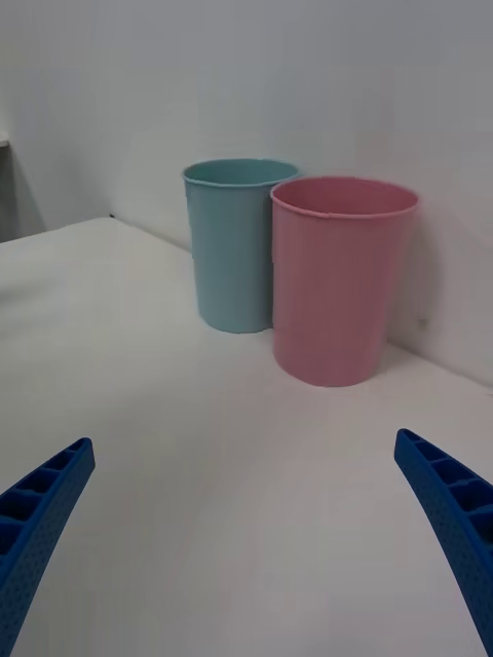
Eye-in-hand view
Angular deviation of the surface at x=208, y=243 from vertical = 4°
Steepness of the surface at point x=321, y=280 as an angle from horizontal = 86°
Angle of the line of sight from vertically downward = 57°
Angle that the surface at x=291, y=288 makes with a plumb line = 3°
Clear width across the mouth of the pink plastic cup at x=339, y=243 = 0.152 m
